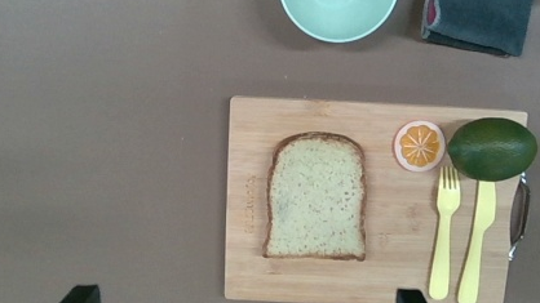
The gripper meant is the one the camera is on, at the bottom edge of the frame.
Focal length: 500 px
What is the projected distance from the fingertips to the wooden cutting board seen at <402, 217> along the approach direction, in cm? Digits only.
39
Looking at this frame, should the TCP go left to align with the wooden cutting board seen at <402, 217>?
no
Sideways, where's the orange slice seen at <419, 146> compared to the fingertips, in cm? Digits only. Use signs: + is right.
+16
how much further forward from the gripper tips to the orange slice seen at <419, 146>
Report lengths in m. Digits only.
0.38
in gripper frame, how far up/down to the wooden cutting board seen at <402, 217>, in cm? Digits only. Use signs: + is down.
+10
